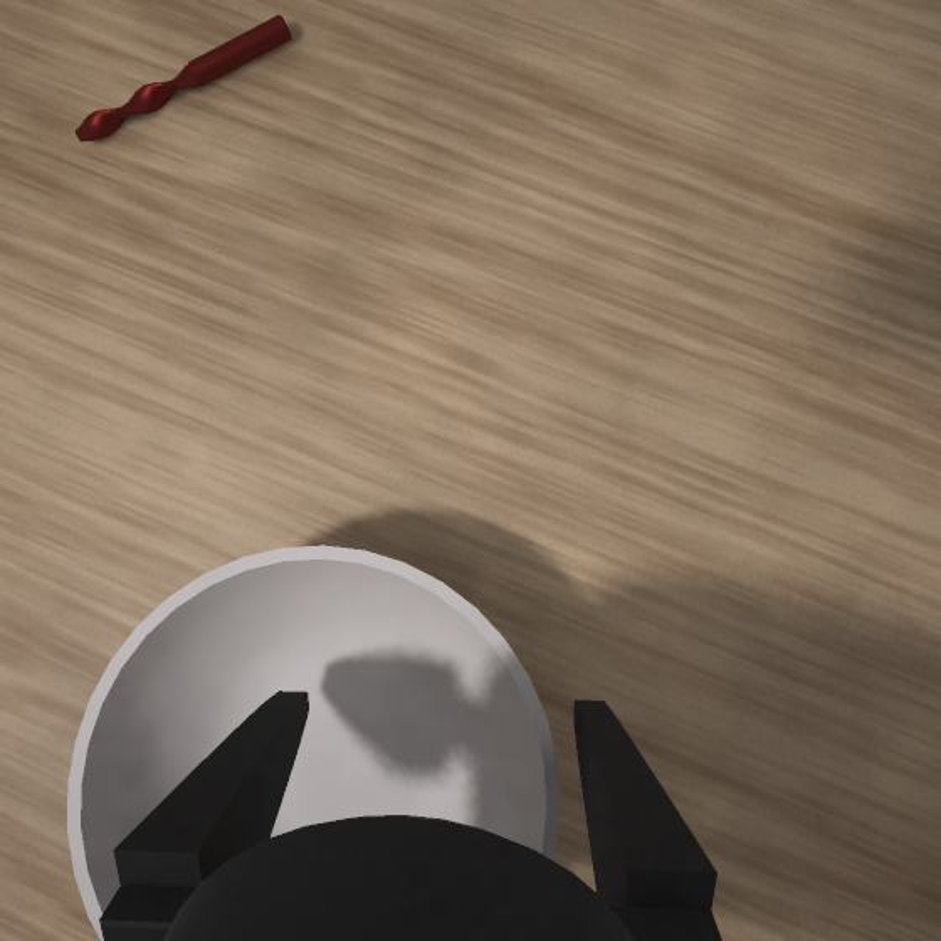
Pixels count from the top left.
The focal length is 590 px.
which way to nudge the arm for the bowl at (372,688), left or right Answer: left
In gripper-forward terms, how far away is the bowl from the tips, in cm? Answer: 1.1
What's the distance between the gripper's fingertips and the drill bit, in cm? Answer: 18.9
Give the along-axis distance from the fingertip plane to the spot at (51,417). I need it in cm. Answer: 4.2
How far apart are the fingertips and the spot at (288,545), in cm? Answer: 6.0
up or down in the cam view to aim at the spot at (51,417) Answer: up
